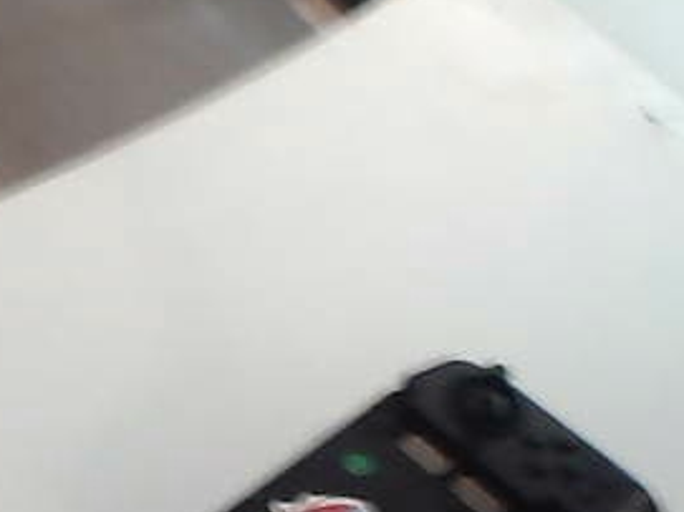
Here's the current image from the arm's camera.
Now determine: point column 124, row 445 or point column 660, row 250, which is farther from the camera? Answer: The farther one is point column 660, row 250.
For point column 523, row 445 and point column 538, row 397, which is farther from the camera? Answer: Point column 538, row 397 is the farther one.
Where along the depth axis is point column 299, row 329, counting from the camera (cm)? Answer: Maybe 52.1 centimetres.
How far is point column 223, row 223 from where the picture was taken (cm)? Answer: Point column 223, row 223 sits about 55.2 centimetres away.
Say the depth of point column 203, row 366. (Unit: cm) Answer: 49.3 centimetres or so.
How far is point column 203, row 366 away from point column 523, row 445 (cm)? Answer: 13.8 centimetres
